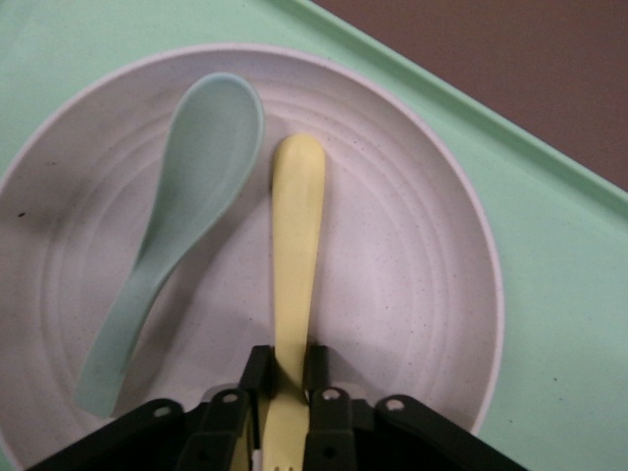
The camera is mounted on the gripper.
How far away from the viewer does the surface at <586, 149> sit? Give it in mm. 161
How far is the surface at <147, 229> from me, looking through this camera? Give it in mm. 148
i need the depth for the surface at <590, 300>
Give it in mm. 159
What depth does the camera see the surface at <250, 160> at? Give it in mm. 147
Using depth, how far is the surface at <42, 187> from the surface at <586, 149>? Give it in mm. 225
